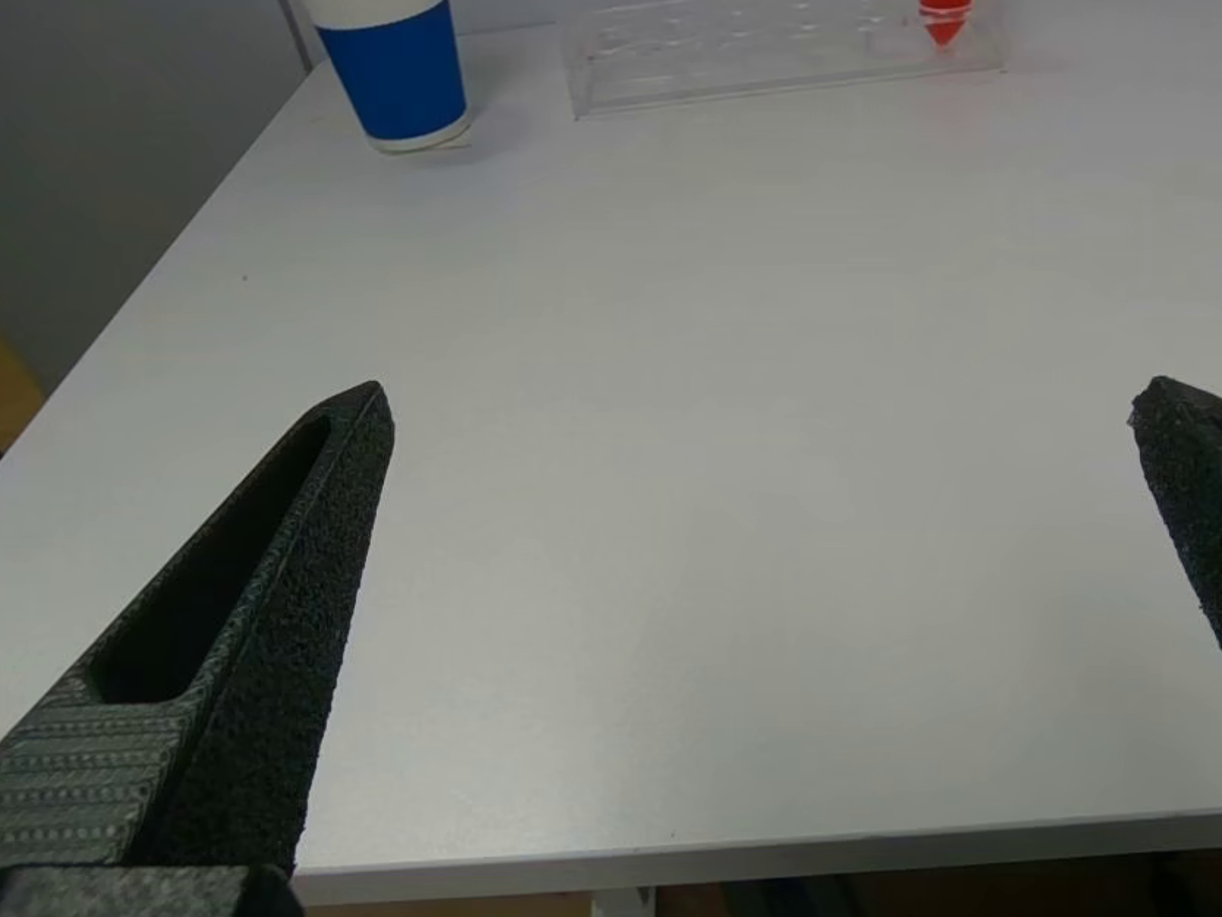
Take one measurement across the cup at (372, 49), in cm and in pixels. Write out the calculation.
True size ≈ 6.7 cm
Edge pixels: (328, 56), (454, 37)
Apparent size = sqrt((454 - 328)^2 + (56 - 37)^2) = 127 px
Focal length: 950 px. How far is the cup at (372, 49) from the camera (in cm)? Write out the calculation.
Depth = focal length * true size / apparent size = 950 * 6.7 / 127 = 50.1 cm
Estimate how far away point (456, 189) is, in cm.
48.8
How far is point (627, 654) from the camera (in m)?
0.257
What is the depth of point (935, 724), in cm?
23.0
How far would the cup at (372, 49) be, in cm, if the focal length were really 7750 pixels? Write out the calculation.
Depth = focal length * true size / apparent size = 7750 * 6.7 / 127 = 408.9 cm
